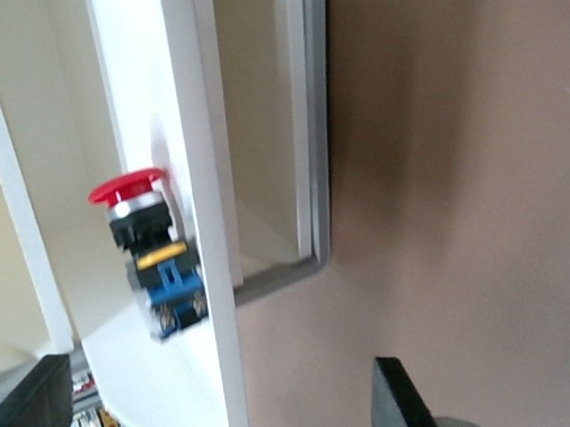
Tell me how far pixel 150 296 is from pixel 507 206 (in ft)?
0.598

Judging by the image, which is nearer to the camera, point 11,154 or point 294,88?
point 11,154

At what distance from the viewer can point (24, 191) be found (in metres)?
0.281

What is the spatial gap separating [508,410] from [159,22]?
285 millimetres

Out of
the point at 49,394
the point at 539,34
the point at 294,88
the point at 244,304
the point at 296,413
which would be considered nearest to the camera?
the point at 49,394

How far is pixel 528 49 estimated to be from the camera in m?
0.231

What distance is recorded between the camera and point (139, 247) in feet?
0.780

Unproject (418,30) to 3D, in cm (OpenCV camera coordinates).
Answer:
(7.3, -10.1, 28.1)

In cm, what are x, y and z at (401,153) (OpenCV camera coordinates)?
(7.3, -3.8, 32.3)

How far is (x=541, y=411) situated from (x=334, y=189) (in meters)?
0.199

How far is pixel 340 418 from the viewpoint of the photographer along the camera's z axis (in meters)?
0.506

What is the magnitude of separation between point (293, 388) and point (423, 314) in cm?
28.7

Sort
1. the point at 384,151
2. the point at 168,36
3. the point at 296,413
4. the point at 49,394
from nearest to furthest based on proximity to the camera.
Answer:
the point at 49,394, the point at 168,36, the point at 384,151, the point at 296,413

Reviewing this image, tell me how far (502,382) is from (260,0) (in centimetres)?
29.2

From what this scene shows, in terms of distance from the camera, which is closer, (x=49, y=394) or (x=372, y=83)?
(x=49, y=394)

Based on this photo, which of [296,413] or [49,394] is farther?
[296,413]

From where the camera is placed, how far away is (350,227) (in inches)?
15.73

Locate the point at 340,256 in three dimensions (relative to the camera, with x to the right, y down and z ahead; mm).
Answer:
(45, 35, 424)

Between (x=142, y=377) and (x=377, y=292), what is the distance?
0.589ft

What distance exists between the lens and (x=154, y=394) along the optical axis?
309 millimetres

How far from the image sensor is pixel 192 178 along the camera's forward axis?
0.626ft

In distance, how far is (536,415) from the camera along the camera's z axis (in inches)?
11.44

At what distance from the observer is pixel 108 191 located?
240mm
